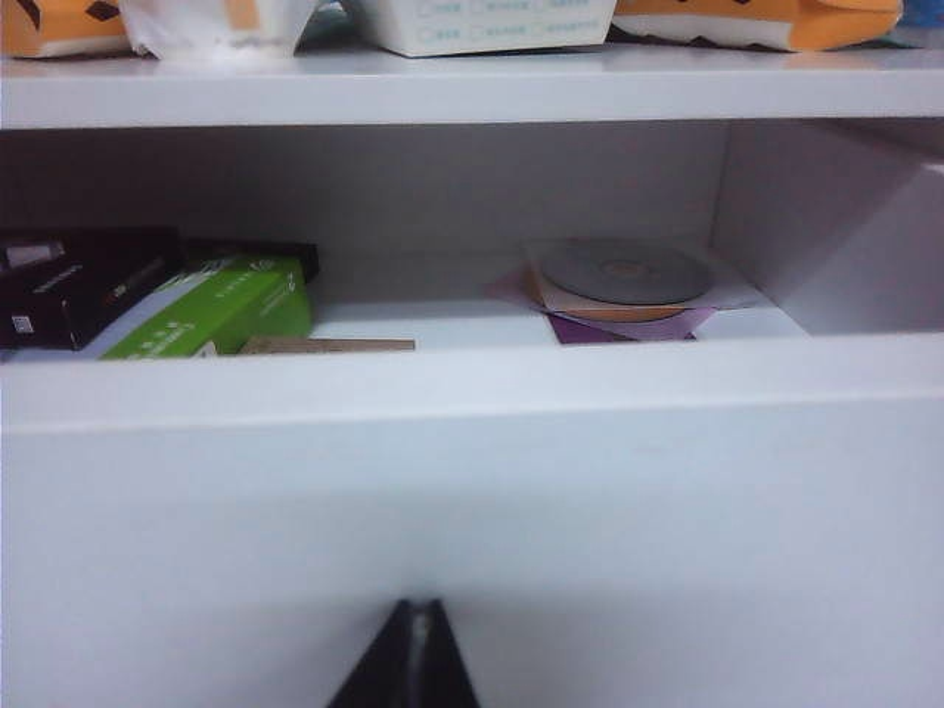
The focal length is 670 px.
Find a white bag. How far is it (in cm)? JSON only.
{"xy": [204, 30], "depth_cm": 30.1}
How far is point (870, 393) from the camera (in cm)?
9.1
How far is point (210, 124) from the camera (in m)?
0.256
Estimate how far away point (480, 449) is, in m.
0.086
